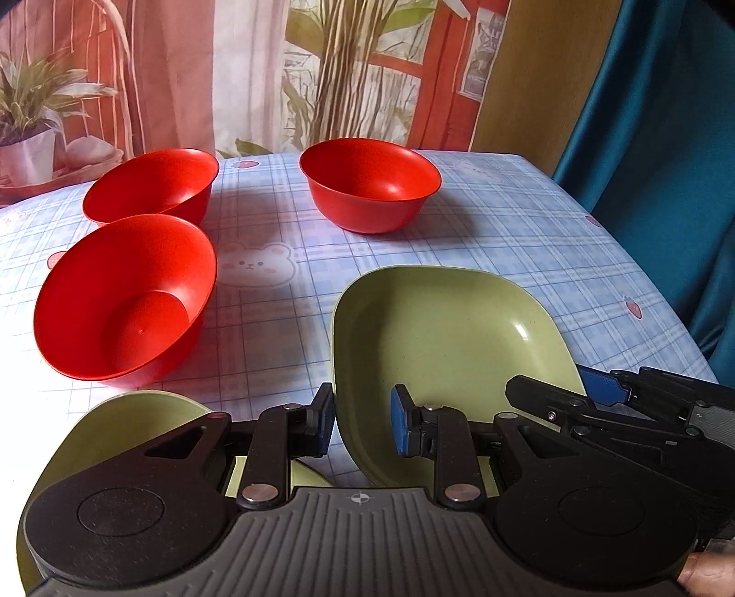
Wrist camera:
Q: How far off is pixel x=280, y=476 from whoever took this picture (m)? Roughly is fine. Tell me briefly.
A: Roughly 0.06m from the viewpoint.
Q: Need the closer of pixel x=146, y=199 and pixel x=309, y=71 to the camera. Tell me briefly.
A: Pixel x=146, y=199, by the look of it.
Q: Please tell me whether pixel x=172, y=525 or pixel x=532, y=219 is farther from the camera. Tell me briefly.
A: Probably pixel x=532, y=219.
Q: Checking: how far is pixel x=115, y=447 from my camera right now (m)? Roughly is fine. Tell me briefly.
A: About 0.11m from the camera.
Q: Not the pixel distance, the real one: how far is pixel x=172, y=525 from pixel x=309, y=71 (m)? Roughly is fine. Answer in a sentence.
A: It comes to 0.46m.
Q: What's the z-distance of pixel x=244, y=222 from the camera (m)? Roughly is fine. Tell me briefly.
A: Roughly 0.26m from the viewpoint.
